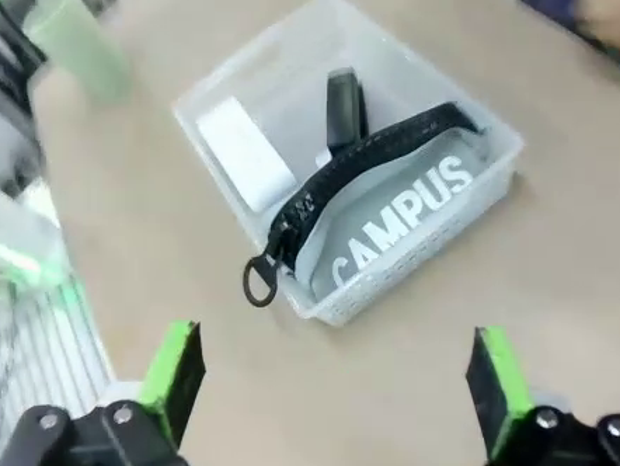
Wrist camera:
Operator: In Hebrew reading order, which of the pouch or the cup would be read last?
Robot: the cup
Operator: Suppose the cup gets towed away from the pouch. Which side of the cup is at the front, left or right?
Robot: left
